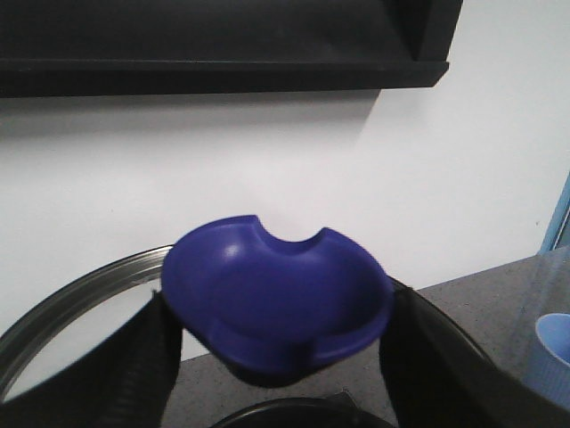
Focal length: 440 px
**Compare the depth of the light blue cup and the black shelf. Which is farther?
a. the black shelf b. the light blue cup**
b

